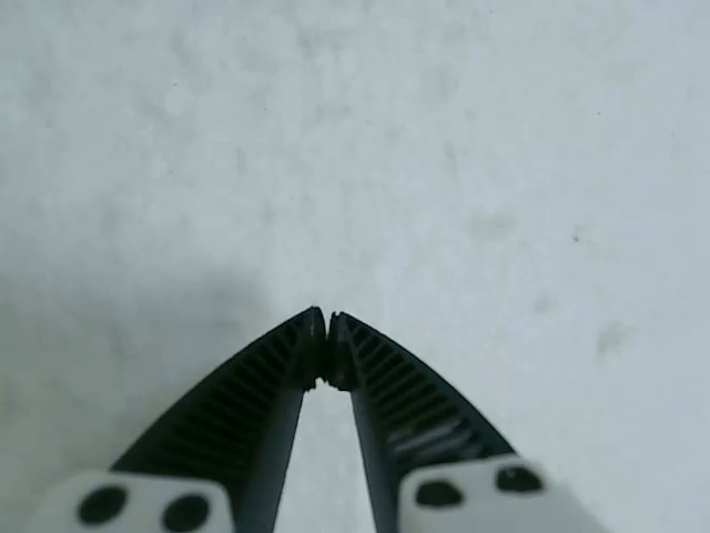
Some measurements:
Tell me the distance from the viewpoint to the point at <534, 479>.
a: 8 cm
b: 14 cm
a
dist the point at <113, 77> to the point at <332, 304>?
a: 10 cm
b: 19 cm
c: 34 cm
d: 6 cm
a
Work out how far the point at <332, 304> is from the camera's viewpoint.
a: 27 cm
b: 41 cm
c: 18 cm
c
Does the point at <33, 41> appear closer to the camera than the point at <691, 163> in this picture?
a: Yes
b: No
a
